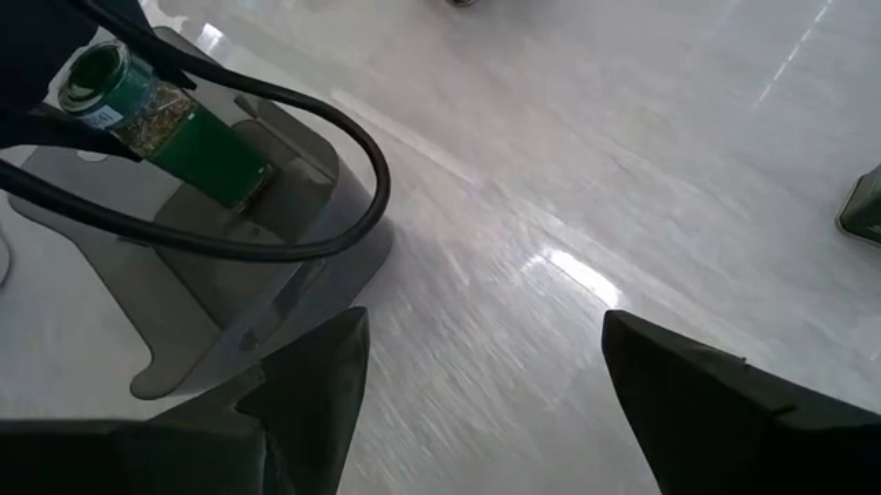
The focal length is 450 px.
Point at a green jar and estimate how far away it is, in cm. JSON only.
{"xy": [114, 95], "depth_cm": 21.1}
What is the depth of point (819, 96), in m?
0.221
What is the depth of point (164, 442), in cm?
4.1
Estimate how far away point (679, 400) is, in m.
0.076
